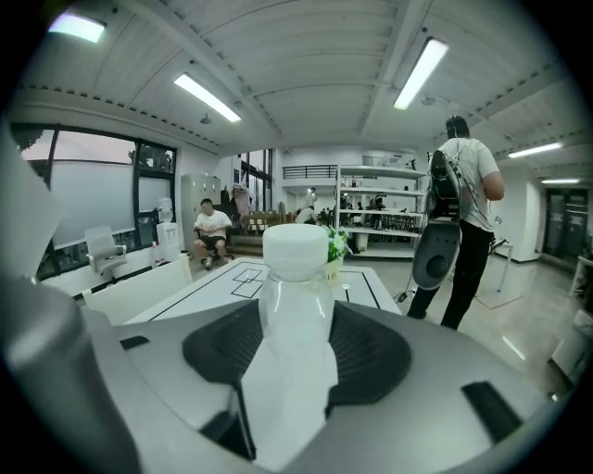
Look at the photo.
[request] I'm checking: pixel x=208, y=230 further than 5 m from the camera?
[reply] no
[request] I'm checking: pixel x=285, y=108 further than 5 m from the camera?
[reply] no
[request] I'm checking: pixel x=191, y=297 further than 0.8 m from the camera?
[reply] no
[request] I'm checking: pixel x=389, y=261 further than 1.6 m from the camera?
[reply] yes
